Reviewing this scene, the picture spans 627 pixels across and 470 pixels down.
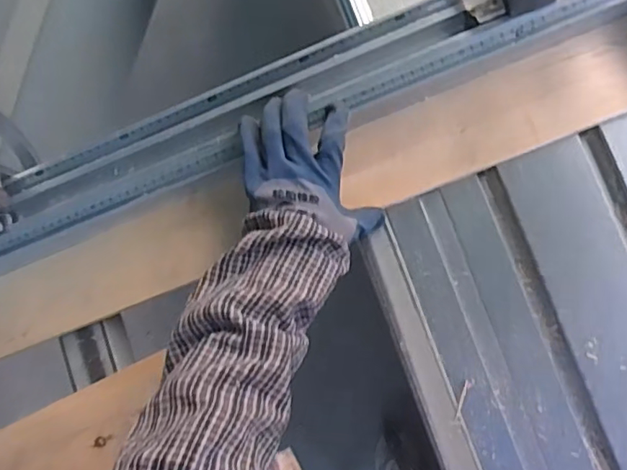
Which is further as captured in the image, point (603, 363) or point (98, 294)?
point (98, 294)

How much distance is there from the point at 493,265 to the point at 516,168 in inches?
3.96

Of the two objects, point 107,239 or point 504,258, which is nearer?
point 504,258

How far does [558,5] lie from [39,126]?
858 millimetres

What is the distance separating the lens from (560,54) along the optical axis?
537 millimetres

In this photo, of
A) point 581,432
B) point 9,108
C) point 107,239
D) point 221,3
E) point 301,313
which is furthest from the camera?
point 221,3

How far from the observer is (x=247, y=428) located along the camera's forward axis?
390 mm

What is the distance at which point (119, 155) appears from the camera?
59.1cm

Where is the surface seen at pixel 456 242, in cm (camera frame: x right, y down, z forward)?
(14.8, 0.9, 55.4)

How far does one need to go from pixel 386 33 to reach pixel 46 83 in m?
0.724

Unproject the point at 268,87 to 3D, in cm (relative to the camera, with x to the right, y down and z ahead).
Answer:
(-4.3, -14.5, 55.9)

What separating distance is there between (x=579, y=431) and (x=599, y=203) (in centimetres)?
22.6

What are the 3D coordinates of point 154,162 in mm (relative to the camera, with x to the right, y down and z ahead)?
(-160, -73, 580)

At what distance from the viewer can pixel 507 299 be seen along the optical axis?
1.751 ft

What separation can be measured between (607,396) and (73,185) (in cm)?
58.1

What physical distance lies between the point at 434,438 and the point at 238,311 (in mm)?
250

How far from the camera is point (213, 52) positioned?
165.4 cm

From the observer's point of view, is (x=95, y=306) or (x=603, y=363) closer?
(x=603, y=363)

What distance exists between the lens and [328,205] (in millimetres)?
512

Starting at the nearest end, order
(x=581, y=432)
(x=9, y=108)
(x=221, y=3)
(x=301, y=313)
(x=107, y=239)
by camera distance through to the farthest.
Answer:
(x=301, y=313) < (x=581, y=432) < (x=107, y=239) < (x=9, y=108) < (x=221, y=3)

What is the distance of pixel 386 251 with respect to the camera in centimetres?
56.7

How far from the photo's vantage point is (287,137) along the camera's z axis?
52.2cm

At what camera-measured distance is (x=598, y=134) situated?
0.536m
